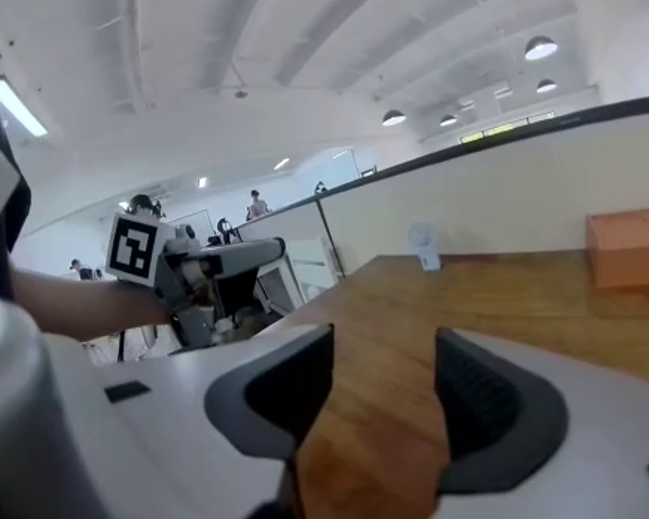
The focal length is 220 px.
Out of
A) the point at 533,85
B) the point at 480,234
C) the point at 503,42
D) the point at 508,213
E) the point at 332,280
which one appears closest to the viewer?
the point at 508,213

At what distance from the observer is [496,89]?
10.770 ft

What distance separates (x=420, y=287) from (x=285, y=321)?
34.3 cm

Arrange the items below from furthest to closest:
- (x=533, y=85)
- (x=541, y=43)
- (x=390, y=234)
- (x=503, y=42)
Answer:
(x=533, y=85), (x=503, y=42), (x=541, y=43), (x=390, y=234)

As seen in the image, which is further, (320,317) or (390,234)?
(390,234)

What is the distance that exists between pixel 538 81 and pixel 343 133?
4.846 meters

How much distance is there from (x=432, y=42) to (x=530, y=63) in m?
2.597

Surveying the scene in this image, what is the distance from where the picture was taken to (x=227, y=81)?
116.66 inches

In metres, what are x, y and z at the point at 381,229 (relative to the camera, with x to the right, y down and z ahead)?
(0.187, -0.096, 0.719)

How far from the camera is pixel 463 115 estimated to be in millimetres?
4205

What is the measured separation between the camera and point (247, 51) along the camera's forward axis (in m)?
2.500

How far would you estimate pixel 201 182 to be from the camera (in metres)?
4.048

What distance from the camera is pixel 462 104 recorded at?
161.58 inches

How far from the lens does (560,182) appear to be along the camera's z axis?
257 millimetres

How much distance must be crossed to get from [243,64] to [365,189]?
371.4cm

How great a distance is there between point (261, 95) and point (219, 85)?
0.801 m

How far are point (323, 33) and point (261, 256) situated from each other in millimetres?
4052

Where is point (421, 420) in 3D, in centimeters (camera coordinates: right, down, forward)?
(9.4, 18.3, 21.2)

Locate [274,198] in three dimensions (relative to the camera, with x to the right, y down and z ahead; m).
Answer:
(-1.105, -1.277, 4.804)

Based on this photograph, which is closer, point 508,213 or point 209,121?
point 508,213

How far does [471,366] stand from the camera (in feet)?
0.212

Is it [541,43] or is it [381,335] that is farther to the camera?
[541,43]

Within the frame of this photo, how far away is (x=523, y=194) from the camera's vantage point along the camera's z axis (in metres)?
0.329
